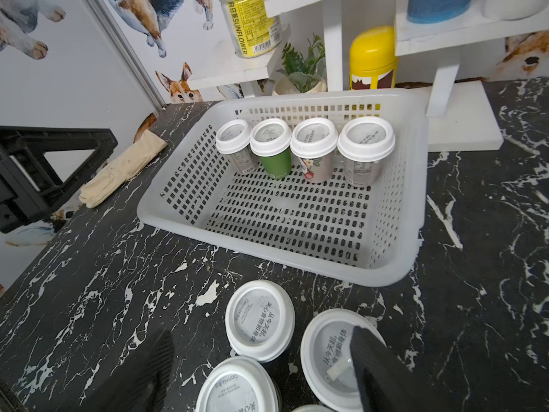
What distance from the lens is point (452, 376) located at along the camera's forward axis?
0.744 ft

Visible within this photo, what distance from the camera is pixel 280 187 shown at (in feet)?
1.35

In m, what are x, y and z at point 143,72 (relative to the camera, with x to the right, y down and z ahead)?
(-0.420, -0.396, 0.719)

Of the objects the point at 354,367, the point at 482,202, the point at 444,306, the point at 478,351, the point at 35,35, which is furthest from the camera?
the point at 35,35

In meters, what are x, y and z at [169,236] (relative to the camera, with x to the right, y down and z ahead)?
(-0.198, 0.053, 0.420)

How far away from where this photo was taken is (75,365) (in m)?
0.32

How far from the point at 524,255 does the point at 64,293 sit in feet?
2.25

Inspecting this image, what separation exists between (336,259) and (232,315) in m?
0.15

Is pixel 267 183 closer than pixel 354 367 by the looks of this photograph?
No

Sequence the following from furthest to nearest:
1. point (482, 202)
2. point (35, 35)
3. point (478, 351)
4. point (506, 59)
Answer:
1. point (35, 35)
2. point (506, 59)
3. point (482, 202)
4. point (478, 351)

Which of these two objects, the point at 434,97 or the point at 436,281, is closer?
the point at 436,281

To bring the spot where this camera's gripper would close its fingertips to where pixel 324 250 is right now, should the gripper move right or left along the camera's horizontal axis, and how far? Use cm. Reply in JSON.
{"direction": "right", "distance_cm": 7.3}

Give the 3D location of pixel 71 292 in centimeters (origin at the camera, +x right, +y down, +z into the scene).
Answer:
(-37.3, 14.8, 40.1)

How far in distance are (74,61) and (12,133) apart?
1.929 ft

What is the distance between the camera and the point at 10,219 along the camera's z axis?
0.568 ft

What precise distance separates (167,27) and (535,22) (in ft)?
2.31

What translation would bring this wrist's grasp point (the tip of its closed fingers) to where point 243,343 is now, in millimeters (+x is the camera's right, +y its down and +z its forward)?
(-25, 69, 120)

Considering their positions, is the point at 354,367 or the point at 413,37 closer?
the point at 354,367

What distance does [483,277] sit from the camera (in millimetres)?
268

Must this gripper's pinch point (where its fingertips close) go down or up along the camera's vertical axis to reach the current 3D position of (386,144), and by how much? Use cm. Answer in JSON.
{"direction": "up", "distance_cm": 12.4}

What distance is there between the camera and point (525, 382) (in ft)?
0.70

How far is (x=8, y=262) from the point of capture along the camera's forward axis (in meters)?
0.49

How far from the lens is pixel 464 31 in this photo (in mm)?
264

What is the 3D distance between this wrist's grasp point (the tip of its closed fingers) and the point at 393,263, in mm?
144

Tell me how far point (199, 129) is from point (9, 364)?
0.48 m

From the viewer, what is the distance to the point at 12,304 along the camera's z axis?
42.3cm

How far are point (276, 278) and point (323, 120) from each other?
232 mm
